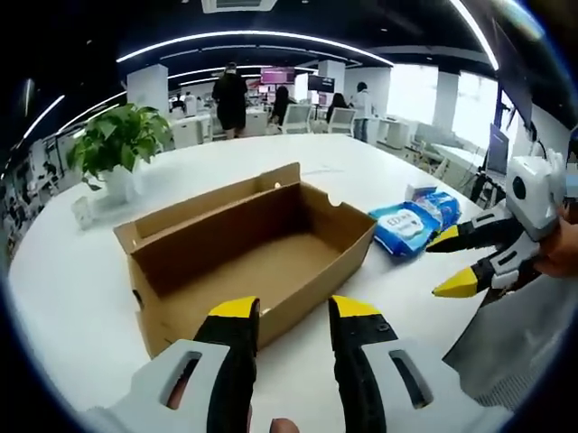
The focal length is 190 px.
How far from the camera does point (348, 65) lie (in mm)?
5118

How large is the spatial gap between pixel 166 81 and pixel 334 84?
182.08 inches

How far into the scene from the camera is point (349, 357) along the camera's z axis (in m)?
0.054

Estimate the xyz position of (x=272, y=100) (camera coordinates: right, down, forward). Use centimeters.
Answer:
(-43.9, -210.6, 304.5)

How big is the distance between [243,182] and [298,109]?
2367 millimetres

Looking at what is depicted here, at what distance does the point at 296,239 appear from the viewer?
1.088ft

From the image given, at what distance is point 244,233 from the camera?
0.935 feet

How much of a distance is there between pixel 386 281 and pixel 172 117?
215.53 inches

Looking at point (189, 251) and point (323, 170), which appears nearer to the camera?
point (189, 251)

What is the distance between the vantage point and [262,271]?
0.893 ft

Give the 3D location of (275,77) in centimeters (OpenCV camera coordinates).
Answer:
(-38.0, -247.8, 276.6)

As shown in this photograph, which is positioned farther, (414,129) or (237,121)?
(414,129)

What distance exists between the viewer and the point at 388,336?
0.061 m

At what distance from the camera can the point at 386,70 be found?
4170 mm

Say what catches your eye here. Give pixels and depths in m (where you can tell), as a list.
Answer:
- shoe box (249,248): 0.304 m
- white desk (72,280)
- leafy potted plant (117,144)

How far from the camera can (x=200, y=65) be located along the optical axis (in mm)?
3979

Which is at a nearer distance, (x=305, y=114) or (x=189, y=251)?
(x=189, y=251)
